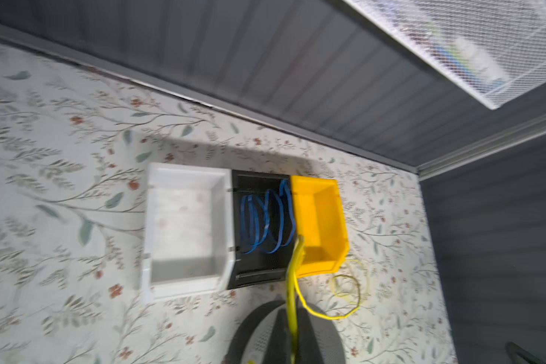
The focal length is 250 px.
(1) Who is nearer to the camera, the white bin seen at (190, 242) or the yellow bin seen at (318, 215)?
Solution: The white bin.
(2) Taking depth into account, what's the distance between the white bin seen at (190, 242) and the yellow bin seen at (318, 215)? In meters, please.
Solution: Approx. 0.283 m.
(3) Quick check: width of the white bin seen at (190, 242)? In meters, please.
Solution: Approx. 0.121 m.
